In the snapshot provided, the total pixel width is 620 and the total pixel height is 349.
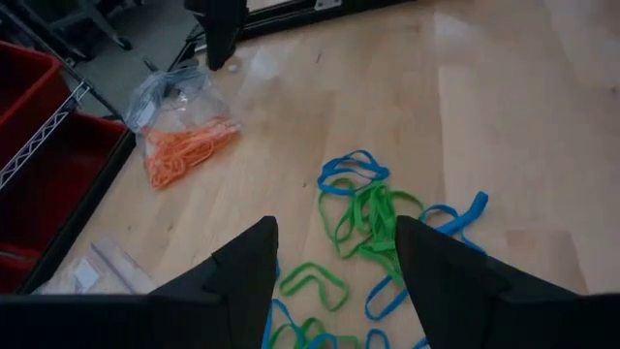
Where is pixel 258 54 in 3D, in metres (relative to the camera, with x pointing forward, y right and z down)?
(0.564, -0.097, -0.221)

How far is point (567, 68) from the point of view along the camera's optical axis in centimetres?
32.4

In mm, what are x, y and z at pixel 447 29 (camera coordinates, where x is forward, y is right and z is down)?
(427, 185, -203)

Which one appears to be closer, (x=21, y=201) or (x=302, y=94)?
(x=302, y=94)

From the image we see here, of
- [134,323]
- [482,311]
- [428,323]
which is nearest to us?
[134,323]

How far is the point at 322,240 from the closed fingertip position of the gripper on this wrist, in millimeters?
197

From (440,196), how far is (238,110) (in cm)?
32.3

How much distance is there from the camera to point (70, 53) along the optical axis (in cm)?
303.7

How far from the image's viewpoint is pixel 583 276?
0.217 meters

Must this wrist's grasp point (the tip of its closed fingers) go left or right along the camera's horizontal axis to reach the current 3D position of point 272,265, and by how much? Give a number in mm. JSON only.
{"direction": "left", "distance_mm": 22}

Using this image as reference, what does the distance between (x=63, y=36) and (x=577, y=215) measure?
4.002m

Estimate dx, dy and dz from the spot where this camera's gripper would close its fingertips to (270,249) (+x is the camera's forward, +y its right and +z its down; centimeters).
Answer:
(-1.7, -2.2, 0.2)

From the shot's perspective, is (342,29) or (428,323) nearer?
(428,323)

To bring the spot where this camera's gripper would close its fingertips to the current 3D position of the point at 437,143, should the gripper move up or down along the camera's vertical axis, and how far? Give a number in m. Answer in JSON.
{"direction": "up", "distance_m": 0.054}

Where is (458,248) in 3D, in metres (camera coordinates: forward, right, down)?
(0.081, 0.038, 0.019)

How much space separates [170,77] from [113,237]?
0.298 meters

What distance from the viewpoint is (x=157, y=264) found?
354 mm

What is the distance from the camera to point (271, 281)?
9.7 centimetres

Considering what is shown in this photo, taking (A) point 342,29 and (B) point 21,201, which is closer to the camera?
(A) point 342,29

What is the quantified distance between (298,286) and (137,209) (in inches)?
10.62

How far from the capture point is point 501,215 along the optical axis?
0.260m

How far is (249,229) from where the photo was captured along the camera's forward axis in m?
0.095

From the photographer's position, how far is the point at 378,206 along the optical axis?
29.3 centimetres

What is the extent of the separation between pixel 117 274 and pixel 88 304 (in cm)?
39.9

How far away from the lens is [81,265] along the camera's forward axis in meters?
0.391

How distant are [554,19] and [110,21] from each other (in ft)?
14.216

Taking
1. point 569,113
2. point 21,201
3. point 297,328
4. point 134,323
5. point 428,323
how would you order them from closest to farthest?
point 134,323 → point 428,323 → point 297,328 → point 569,113 → point 21,201
